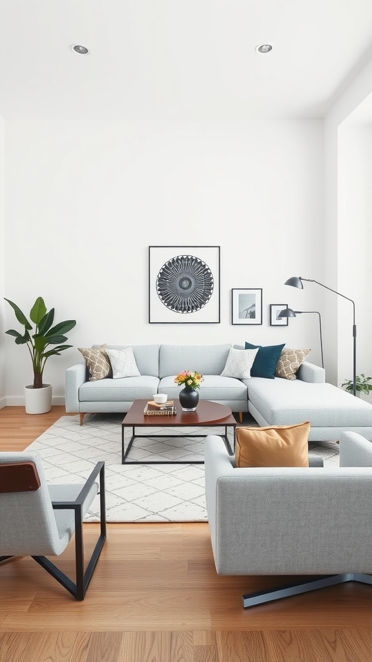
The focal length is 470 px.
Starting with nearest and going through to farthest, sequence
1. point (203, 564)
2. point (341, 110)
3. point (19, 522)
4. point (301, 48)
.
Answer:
point (19, 522) → point (203, 564) → point (301, 48) → point (341, 110)

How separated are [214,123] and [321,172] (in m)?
1.48

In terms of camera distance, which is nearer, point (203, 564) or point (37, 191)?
point (203, 564)

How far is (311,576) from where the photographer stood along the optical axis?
2033 mm

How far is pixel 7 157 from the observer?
588 cm

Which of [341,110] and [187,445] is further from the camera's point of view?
[341,110]

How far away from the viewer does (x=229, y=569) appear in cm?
180

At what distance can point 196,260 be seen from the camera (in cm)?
595

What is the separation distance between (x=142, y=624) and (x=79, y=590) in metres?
0.31

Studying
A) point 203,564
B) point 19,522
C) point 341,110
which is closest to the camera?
point 19,522

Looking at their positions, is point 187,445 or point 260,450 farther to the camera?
point 187,445

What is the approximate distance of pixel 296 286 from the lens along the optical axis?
479cm

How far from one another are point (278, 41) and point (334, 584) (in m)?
4.15

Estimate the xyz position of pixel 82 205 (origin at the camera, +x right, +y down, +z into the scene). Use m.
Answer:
(-1.30, -1.58, 5.93)

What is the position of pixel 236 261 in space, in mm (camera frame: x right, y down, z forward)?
(638, -884, 5984)

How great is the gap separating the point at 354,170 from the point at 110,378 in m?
3.71

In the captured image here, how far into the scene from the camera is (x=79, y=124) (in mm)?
5867

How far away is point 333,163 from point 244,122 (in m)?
1.23

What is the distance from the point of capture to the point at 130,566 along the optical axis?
2.23 meters

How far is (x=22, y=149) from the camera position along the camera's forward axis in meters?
5.87

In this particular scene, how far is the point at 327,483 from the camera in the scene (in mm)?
1753

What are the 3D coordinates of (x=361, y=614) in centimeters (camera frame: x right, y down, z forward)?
(70, 112, 186)

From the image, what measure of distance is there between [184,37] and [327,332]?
3611 millimetres
